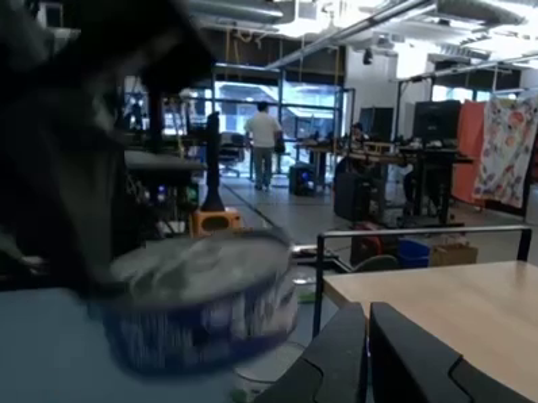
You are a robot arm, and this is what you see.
sideways move to the blue-sided tin at (x=206, y=315) (centimetres; positive means left):
+5.6
end effector to the blue-sided tin at (x=206, y=315) axial (centimetres):
5.5
